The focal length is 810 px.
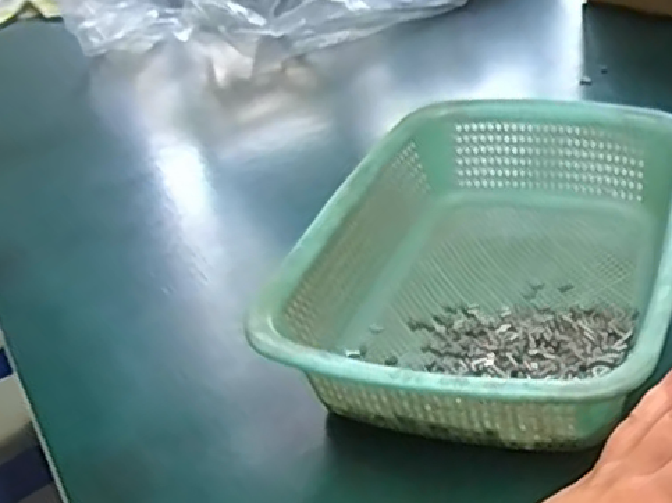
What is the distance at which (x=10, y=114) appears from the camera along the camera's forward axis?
1.046 m

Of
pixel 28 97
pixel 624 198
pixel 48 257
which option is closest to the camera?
pixel 624 198

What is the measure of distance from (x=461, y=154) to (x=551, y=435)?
0.942 ft

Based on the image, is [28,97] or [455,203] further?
[28,97]

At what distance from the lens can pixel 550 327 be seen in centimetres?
49.0

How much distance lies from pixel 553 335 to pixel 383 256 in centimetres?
13.5

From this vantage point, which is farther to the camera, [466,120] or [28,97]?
[28,97]

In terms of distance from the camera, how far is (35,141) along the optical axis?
959 millimetres

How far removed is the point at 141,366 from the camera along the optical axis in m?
0.582

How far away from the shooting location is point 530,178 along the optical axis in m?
0.619

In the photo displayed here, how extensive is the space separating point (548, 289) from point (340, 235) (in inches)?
5.80

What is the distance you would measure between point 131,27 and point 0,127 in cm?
25.7

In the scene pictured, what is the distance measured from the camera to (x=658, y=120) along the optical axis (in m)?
0.536

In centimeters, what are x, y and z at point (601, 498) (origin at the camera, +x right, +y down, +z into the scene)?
(10.8, 10.0, 31.1)

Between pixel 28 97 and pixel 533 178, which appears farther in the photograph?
pixel 28 97

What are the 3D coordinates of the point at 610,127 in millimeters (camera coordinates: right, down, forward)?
(199, -91, 564)

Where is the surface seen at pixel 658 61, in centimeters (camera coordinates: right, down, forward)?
(37.7, -22.3, 89.8)

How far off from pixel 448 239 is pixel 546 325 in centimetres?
13.3

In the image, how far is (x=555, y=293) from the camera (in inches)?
20.78

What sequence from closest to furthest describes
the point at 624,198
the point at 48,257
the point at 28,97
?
1. the point at 624,198
2. the point at 48,257
3. the point at 28,97

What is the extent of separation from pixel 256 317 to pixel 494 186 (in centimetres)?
26.1

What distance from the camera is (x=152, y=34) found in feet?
3.873

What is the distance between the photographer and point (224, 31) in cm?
107.7
